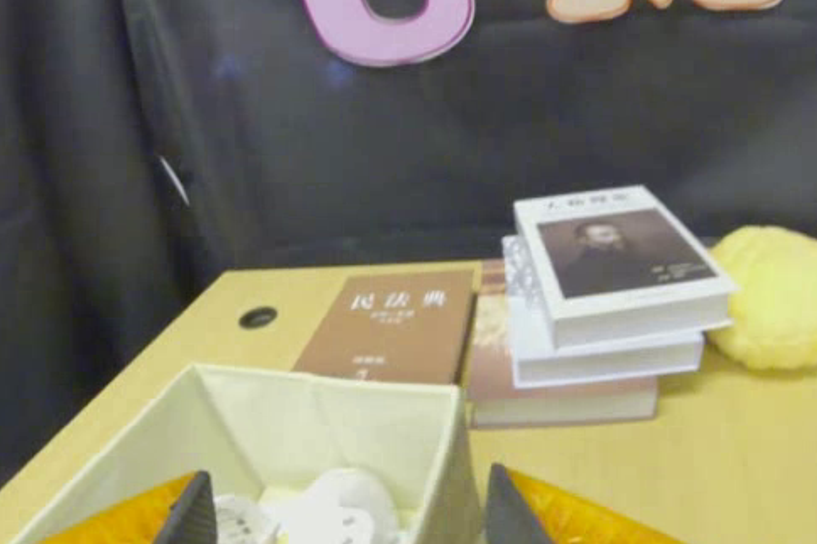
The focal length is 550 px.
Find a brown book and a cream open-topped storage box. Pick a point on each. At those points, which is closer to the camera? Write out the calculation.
Brown book: pixel (390, 331), depth: about 58.4 cm
Cream open-topped storage box: pixel (248, 424), depth: about 36.9 cm
Comparison: 36.9 < 58.4
Answer: cream open-topped storage box
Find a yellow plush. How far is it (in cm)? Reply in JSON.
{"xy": [795, 303], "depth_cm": 37.4}
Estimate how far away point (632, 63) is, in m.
0.691
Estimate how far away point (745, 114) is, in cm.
64.2
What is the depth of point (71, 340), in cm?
88.0
